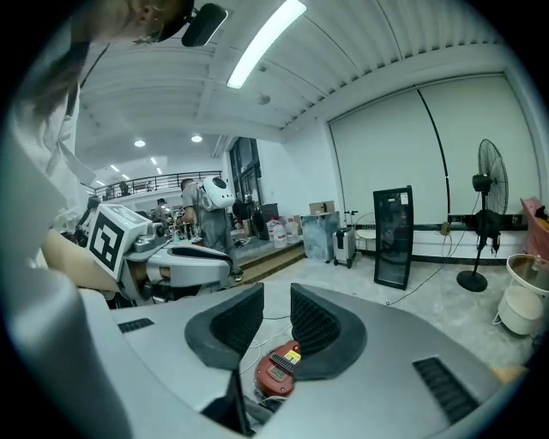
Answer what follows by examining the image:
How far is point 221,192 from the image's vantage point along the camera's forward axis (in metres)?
1.262

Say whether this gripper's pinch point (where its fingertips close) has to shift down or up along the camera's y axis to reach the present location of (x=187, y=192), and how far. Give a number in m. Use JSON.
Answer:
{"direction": "up", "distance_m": 0.362}

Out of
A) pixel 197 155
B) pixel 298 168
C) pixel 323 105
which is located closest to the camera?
pixel 323 105

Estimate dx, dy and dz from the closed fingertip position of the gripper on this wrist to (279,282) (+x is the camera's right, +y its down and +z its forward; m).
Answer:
(0.028, 0.820, 1.620)

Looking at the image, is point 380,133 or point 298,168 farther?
point 298,168

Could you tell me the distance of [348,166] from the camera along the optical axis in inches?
84.20

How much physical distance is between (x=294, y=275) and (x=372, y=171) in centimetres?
216.3

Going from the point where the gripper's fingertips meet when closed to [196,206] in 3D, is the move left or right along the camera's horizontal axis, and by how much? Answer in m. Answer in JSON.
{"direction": "left", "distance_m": 0.863}

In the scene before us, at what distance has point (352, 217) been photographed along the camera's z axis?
2.042 m

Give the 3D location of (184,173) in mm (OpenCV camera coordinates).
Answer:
(-5042, -2587, 5877)

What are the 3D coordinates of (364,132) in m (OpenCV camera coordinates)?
(1.523, -1.551, 1.727)

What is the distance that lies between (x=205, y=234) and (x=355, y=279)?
1.915 metres

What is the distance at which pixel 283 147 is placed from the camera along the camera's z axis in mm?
3078

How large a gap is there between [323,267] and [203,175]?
25.001ft

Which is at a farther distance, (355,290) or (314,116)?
(314,116)

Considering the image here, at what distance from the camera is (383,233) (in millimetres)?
1126

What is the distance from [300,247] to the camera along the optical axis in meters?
2.786

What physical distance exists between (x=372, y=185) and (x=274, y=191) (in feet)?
8.418

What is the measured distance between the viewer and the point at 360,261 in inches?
72.67

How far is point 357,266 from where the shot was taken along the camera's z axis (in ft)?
5.685

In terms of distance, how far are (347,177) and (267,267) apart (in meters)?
2.192

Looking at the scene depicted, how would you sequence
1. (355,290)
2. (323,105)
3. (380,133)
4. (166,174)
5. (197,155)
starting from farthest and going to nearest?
(197,155), (166,174), (323,105), (380,133), (355,290)

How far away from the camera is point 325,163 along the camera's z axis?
7.537 feet

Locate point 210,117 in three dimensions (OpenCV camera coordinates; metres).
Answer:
(-1.259, -1.942, 1.870)

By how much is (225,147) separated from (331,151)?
6.246 meters

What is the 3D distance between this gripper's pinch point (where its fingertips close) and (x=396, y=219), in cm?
147.8

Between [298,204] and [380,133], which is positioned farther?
[298,204]
